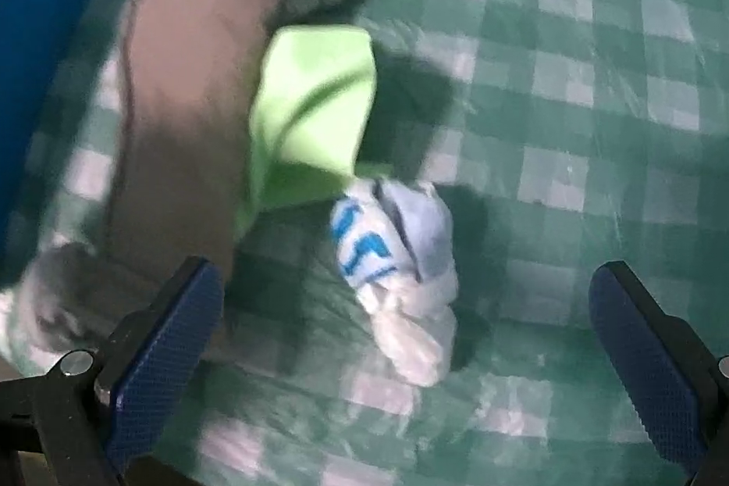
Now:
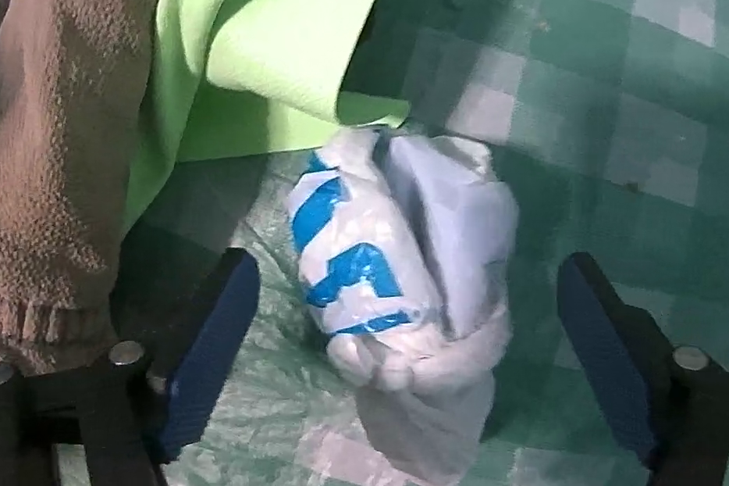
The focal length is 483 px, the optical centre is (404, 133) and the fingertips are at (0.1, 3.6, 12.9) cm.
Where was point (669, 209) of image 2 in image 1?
[565, 214]
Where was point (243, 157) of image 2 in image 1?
[297, 204]
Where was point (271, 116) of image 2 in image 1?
[315, 179]
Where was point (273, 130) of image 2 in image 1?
[316, 187]
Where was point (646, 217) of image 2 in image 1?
[549, 220]
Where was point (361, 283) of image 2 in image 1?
[370, 251]
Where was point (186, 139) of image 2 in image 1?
[261, 197]
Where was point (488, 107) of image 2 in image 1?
[441, 163]
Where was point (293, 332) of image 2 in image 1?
[334, 307]
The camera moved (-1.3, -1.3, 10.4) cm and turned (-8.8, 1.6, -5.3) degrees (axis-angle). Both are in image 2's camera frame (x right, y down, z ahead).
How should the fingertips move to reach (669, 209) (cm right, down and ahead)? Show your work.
In image 1: (565, 214)
Lens distortion: too large to triangulate
Depth ~ 14.0 cm
Right of the camera ~ 8.7 cm
Down from the camera ~ 2.5 cm
Offset = (right, down, depth) - fingertips = (8.7, 2.5, 14.0) - (0.1, 3.6, 12.9) = (8.6, -1.1, 1.1) cm
Would the fingertips close on that exact spot? no
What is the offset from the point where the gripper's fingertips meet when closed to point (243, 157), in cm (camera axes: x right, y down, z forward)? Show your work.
In image 1: (297, 204)
Lens distortion: too large to triangulate
Depth ~ 14.6 cm
Right of the camera ~ -5.1 cm
Down from the camera ~ 0.7 cm
Offset = (right, down, depth) - fingertips = (-5.1, 0.7, 14.6) - (0.1, 3.6, 12.9) = (-5.2, -2.9, 1.7) cm
Would the fingertips close on that exact spot? no
